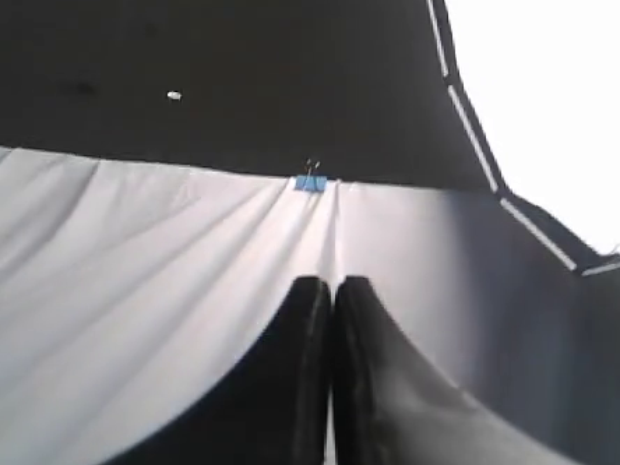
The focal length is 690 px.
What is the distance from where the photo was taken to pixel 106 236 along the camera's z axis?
103.4 cm

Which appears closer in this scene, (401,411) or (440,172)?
(401,411)

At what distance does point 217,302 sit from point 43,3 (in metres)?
2.485

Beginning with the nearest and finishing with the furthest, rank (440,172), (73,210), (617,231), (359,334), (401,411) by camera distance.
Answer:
(401,411), (359,334), (617,231), (73,210), (440,172)

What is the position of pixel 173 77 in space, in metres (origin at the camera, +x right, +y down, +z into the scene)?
(-0.618, -0.703, 3.088)

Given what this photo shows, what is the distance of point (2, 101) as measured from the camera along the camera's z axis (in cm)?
336.4

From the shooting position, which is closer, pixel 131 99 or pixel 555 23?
pixel 555 23

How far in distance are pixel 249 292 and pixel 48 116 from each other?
8.929 ft

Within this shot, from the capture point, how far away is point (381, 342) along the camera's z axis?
9.3 centimetres

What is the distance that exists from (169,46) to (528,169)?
245.9 cm

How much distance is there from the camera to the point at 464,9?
3.027 feet

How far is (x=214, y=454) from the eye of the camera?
6.5cm

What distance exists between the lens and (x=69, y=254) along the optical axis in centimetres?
102.5

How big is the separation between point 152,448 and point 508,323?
987mm

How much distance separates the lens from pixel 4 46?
10.373 feet

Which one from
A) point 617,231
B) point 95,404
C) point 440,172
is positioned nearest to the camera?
point 617,231

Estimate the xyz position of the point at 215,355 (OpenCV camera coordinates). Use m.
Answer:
(-0.131, 0.170, 0.986)

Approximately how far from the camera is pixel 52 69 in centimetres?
319.1

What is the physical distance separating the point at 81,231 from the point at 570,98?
27.92 inches

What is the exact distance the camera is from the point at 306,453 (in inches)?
2.62

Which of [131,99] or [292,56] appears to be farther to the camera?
[131,99]

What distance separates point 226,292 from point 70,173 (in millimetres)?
312

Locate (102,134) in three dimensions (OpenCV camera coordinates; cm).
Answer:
(-101.4, -48.0, 336.6)
